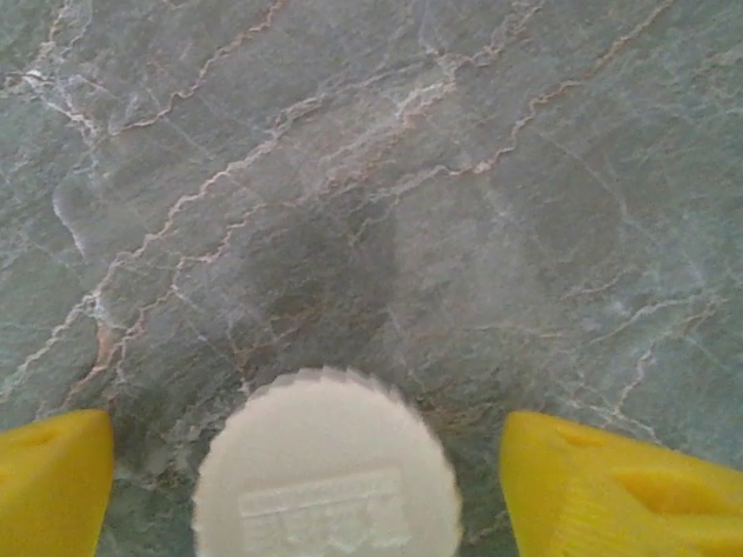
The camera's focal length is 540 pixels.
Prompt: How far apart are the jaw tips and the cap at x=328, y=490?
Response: Approx. 14 millimetres.

